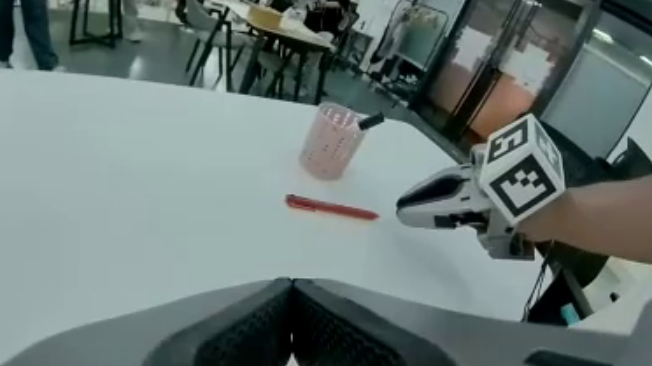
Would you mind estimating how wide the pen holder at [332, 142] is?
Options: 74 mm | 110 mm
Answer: 74 mm
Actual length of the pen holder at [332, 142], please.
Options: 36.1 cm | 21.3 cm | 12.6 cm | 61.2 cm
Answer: 12.6 cm
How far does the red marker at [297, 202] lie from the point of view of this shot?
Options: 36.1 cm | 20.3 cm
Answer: 36.1 cm
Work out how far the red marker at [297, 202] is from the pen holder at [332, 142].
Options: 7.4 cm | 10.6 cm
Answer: 10.6 cm
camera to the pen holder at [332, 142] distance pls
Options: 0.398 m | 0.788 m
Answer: 0.398 m
